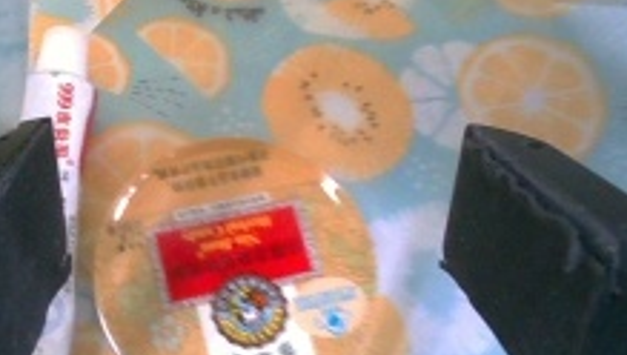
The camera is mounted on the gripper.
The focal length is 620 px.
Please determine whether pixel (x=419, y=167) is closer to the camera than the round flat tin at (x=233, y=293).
no
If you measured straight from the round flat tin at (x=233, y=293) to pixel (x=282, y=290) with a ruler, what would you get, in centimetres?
My estimate is 1.2 cm.
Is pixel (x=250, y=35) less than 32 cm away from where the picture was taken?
yes
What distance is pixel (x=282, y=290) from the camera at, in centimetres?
15.0 cm, roughly.
